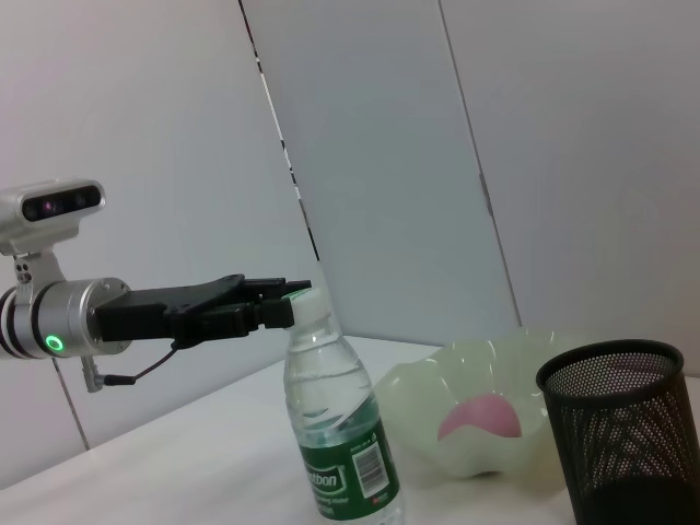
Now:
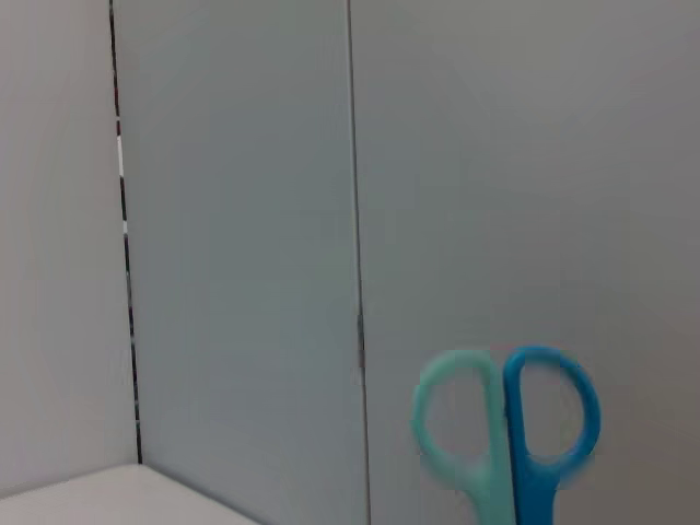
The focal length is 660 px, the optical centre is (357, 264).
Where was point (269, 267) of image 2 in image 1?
[408, 162]
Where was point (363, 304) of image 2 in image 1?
[483, 168]
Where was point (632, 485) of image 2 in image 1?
[685, 230]
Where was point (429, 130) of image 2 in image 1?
[504, 31]
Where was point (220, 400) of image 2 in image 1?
[393, 270]
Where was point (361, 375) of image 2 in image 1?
[492, 218]
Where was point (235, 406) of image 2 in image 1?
[405, 270]
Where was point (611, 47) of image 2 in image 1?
out of view
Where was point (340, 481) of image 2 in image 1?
[493, 296]
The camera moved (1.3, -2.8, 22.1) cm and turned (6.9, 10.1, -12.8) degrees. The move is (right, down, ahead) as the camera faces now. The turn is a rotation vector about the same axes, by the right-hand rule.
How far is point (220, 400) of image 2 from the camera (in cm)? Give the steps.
In image 1: (393, 270)
Lens distortion: small
Without the rotation = (393, 270) rotated by (-6.9, -10.1, 12.8) degrees = (266, 345)
Parallax in y = 345 - 400 = -55 px
Pixels from centre = 345 - 264 = 81 px
Depth = (focal length * move down - pixels from centre * move ahead) / parallax = (660 * (-2.8) - 81 * 22.1) / (-55) = (-1848 - 1790.1) / (-55) = -3638.1 / (-55) = 66.1 cm
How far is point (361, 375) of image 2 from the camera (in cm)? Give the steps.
In image 1: (492, 218)
Lens distortion: small
Without the rotation = (492, 218) rotated by (-6.9, -10.1, 12.8) degrees = (373, 315)
Parallax in y = 315 - 375 = -60 px
Pixels from centre = 315 - 264 = 51 px
Depth = (focal length * move down - pixels from centre * move ahead) / parallax = (660 * (-2.8) - 51 * 22.1) / (-60) = (-1848 - 1127.1) / (-60) = -2975.1 / (-60) = 49.6 cm
